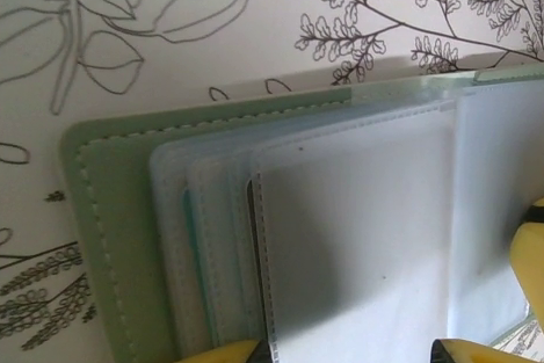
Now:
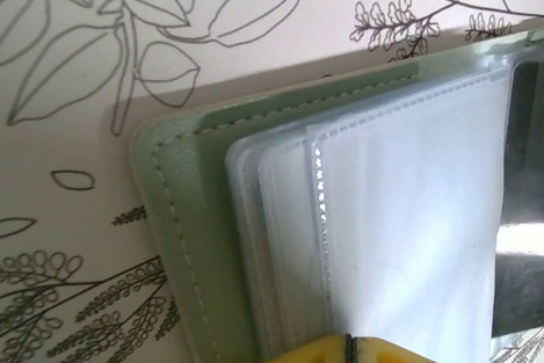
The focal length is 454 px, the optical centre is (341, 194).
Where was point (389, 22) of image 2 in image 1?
[334, 35]
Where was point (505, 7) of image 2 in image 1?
[451, 33]
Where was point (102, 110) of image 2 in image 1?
[42, 89]
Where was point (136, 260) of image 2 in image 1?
[67, 239]
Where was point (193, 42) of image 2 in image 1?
[137, 34]
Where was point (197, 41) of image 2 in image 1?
[142, 34]
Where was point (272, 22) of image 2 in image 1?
[217, 24]
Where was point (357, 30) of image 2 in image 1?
[302, 40]
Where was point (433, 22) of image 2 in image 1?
[378, 40]
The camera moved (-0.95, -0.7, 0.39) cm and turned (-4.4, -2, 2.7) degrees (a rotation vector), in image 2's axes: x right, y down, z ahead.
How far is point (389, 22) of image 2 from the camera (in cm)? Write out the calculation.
Same point in image 1: (334, 35)
Lens distortion: small
With the camera's turn undone = (334, 35) rotated by (4.4, 2, -2.7) degrees = (341, -5)
Shift in x = 341 - 389 = -48 px
Pixels from centre = 341 - 341 = 0 px
Depth = (focal length * move right - pixels from centre * move ahead) / shift = (454 * (-0.95) - 0 * 0.39) / (-48) = (-431.3 - 0) / (-48) = -431.3 / (-48) = 9.0 cm
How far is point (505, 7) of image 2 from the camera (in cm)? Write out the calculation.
Same point in image 1: (451, 33)
Lens distortion: small
With the camera's turn undone = (451, 33) rotated by (4.4, 2, -2.7) degrees = (463, -15)
Shift in x = 463 - 505 = -42 px
Pixels from centre = 463 - 341 = 122 px
Depth = (focal length * move right - pixels from centre * move ahead) / shift = (454 * (-0.95) - 122 * 0.39) / (-42) = (-431.3 - 47.58) / (-42) = -478.88 / (-42) = 11.4 cm
